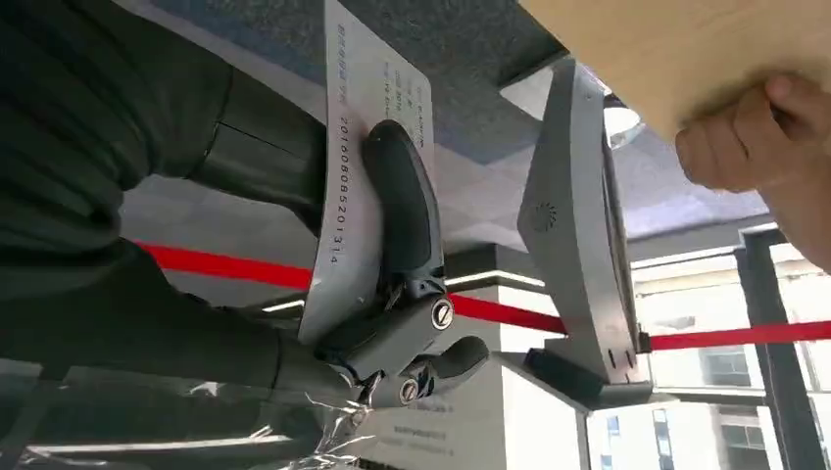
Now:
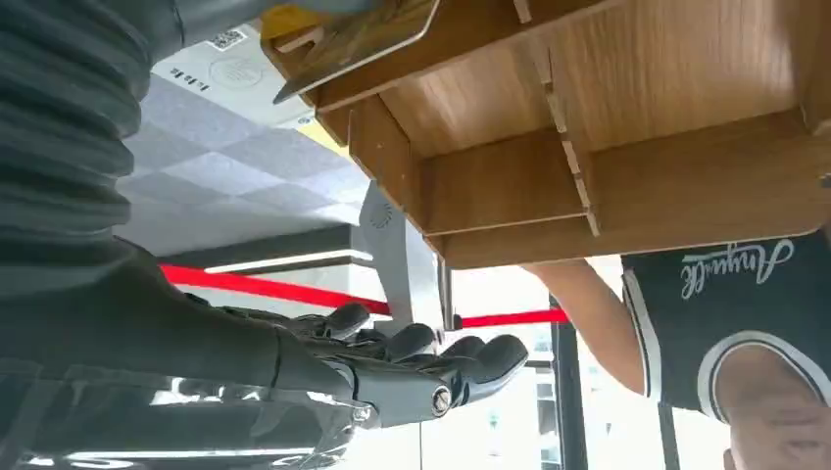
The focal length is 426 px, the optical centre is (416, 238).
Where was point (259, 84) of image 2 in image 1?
out of view
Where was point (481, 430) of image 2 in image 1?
out of view
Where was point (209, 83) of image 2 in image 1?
out of view
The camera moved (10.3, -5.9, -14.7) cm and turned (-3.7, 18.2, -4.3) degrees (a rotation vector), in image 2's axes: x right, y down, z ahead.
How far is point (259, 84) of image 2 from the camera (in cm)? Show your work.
Same point in image 1: out of view, so can't triangulate
Depth by eye ≈ 25.8 cm
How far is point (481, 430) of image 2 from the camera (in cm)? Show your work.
Same point in image 1: out of view, so can't triangulate
Depth by eye ≈ 365.1 cm
